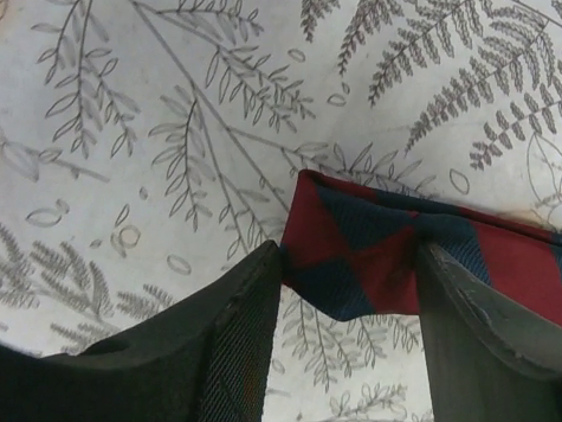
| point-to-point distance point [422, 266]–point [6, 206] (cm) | 11.7 |
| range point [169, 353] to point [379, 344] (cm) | 11.2 |
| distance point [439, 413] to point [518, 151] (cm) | 8.4 |
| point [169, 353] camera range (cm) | 7.3 |
